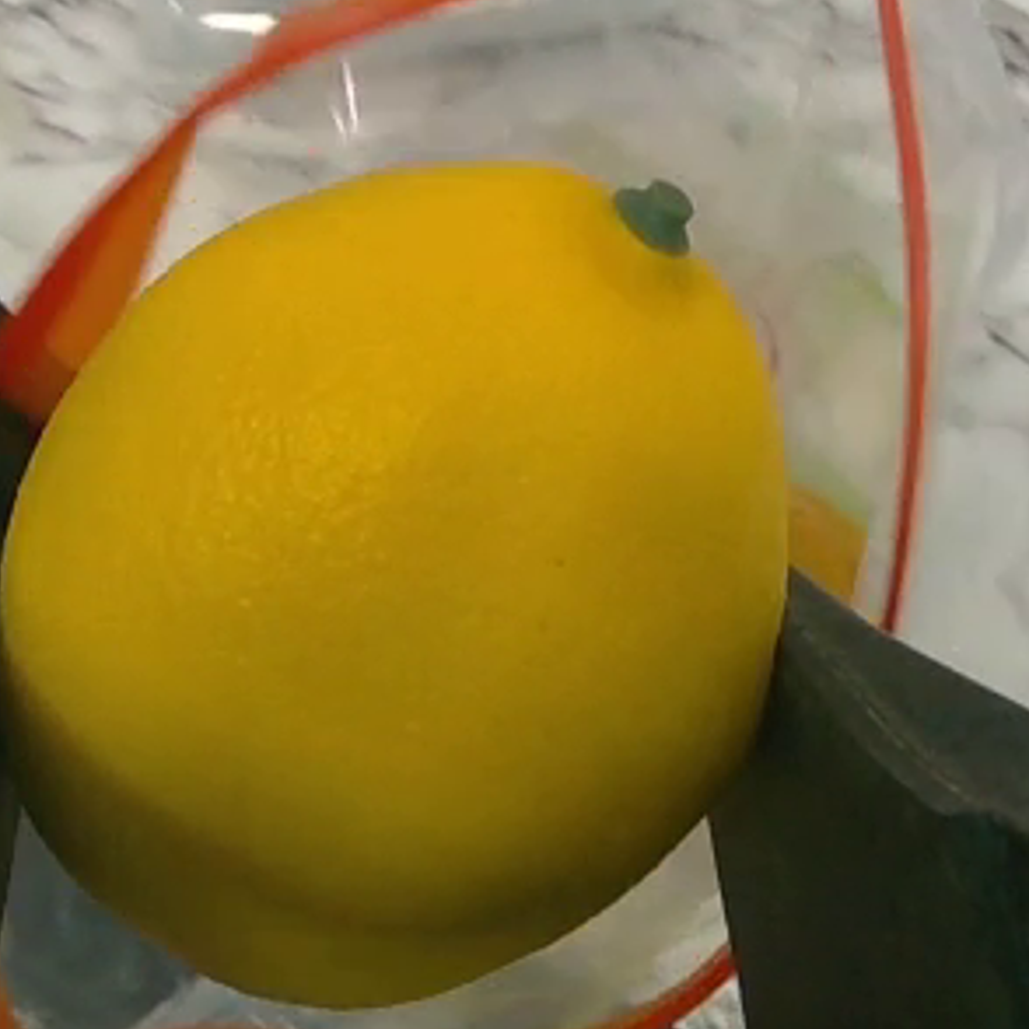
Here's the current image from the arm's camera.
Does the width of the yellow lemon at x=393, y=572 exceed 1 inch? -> Yes.
